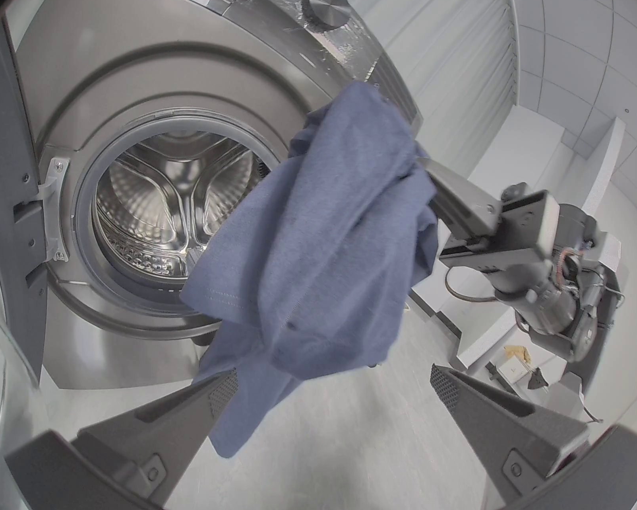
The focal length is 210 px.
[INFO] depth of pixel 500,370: 160.1 centimetres
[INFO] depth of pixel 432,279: 217.6 centimetres
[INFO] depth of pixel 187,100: 16.7 centimetres
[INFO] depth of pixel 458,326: 214.3 centimetres
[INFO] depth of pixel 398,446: 58.4 centimetres
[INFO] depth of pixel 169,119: 16.4 centimetres
